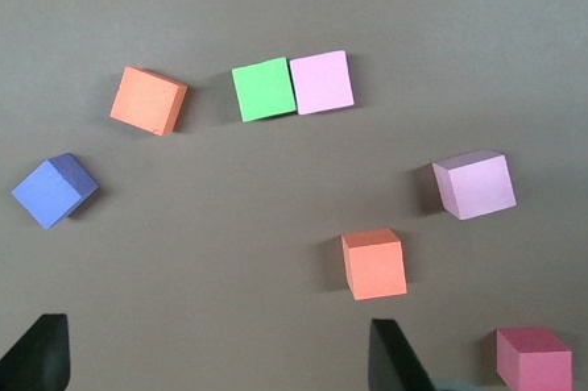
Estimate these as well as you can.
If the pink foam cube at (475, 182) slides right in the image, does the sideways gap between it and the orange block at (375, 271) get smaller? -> no
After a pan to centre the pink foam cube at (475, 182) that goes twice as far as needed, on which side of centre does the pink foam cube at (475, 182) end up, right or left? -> left
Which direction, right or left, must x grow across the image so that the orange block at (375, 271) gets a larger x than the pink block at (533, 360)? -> left
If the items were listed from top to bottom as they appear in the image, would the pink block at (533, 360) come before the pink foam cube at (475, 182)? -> no
